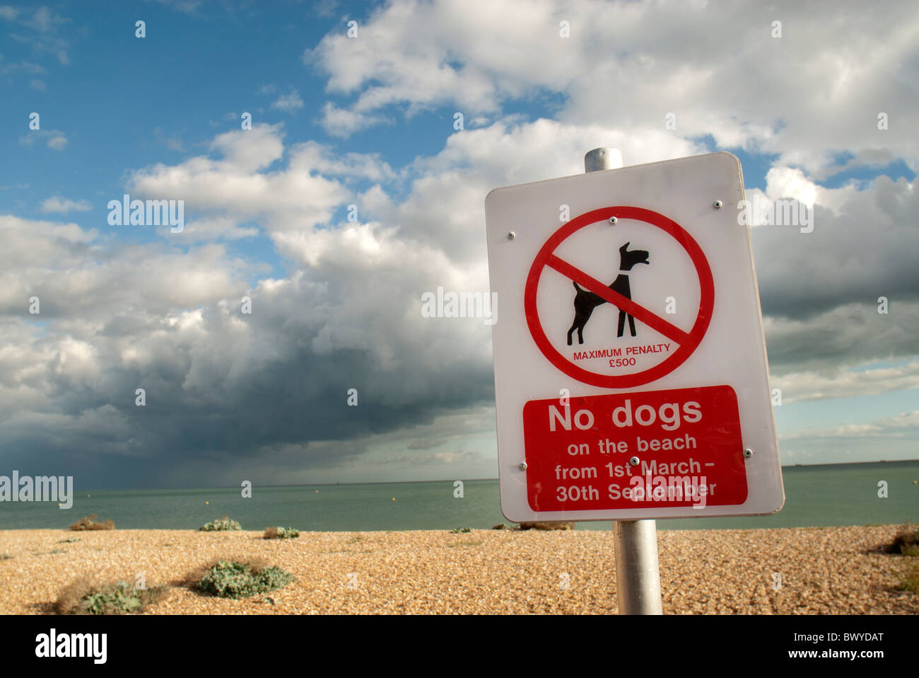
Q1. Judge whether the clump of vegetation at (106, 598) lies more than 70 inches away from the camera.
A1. yes

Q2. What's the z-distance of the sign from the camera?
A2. 39.5 inches

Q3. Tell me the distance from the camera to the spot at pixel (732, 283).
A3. 38.6 inches

